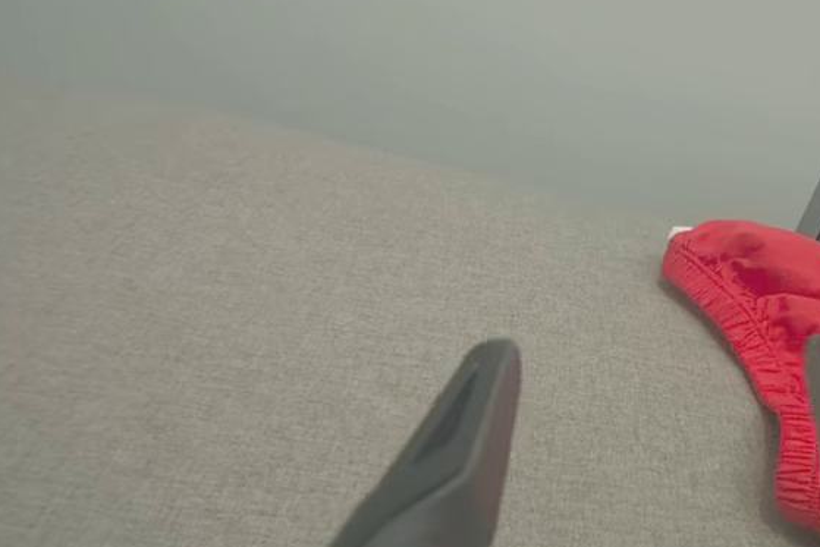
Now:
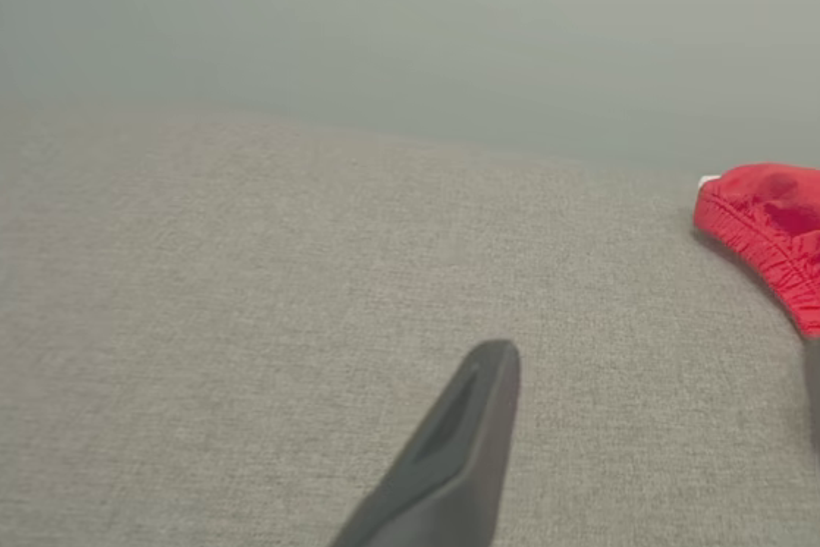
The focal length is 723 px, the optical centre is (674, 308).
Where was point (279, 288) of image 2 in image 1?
[236, 306]
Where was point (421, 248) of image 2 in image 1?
[386, 276]
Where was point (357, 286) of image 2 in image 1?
[316, 311]
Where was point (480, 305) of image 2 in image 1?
[441, 341]
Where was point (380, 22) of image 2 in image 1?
[362, 30]
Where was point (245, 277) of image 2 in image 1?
[201, 292]
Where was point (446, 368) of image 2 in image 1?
[402, 407]
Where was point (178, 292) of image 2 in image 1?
[129, 302]
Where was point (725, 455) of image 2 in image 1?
[675, 518]
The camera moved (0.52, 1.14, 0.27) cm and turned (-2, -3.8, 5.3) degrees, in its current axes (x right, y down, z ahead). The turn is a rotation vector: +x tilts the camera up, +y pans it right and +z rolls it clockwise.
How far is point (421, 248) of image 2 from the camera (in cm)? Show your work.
In image 1: (386, 276)
Lens distortion: small
Corrected for the turn = (386, 276) rotated by (2, 3.8, -5.3) degrees = (437, 276)
Parallax in y = 276 - 248 = 28 px
Pixels from centre = 276 - 308 = -32 px
Depth = (focal length * move down - pixels from centre * move ahead) / parallax = (723 * 1.14 - (-32) * 0.27) / 28 = (824.22 - (-8.64)) / 28 = 832.86 / 28 = 29.7 cm
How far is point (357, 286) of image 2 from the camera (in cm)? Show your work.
In image 1: (316, 311)
Lens distortion: small
Corrected for the turn = (316, 311) rotated by (2, 3.8, -5.3) degrees = (375, 316)
Parallax in y = 316 - 286 = 30 px
Pixels from centre = 316 - 308 = 8 px
Depth = (focal length * move down - pixels from centre * move ahead) / parallax = (723 * 1.14 - 8 * 0.27) / 30 = (824.22 - 2.16) / 30 = 822.06 / 30 = 27.4 cm
